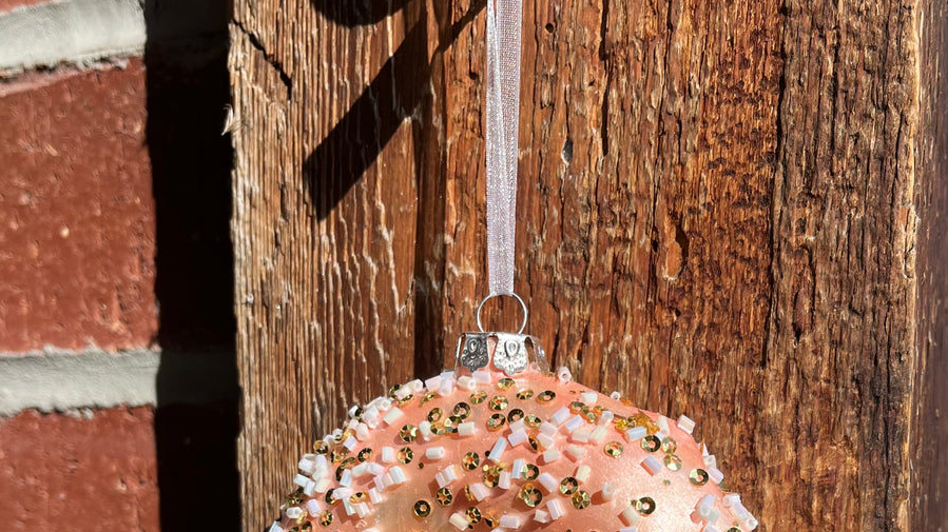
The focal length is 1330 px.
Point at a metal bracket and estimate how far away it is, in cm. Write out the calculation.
Pixel: (503, 352)
Edges: (456, 350), (544, 354)
Apparent size = sqrt((544 - 456)^2 + (354 - 350)^2) = 88 px
Real size ≈ 1.6 cm
Distance from the camera = focal length * real size / apparent size = 1330 * 1.6 / 88 = 24.2 cm
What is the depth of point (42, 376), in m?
0.292
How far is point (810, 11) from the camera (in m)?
0.240
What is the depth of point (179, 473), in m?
0.285
